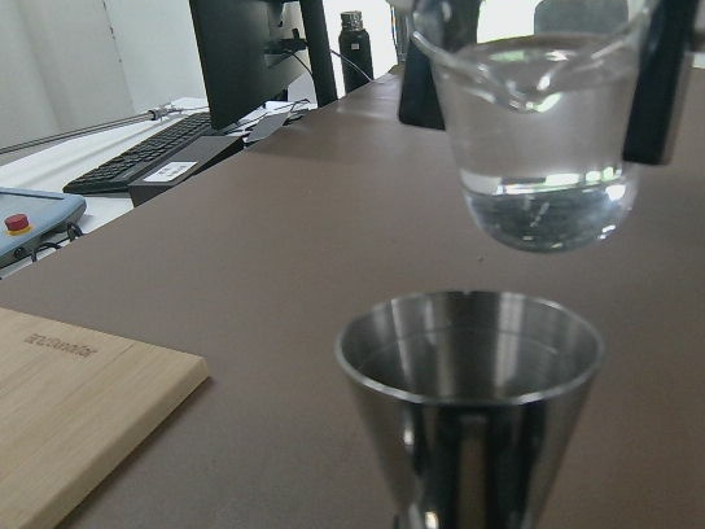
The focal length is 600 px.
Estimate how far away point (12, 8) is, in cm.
215.6
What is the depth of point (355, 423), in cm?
38.5
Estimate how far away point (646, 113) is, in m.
0.12
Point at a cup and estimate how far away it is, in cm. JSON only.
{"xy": [531, 29], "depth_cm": 12.6}
